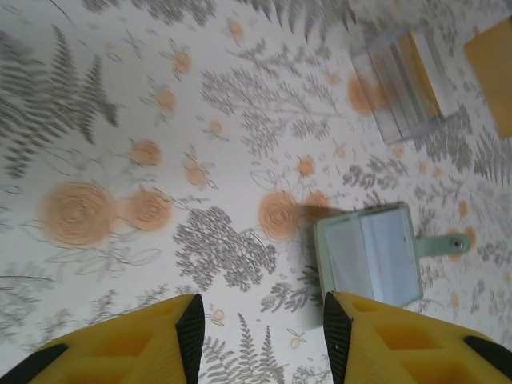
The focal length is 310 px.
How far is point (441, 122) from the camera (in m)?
0.302
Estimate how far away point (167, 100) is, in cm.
22.8
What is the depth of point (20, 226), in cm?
17.5
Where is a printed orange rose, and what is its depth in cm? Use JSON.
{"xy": [78, 216], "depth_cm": 19.0}
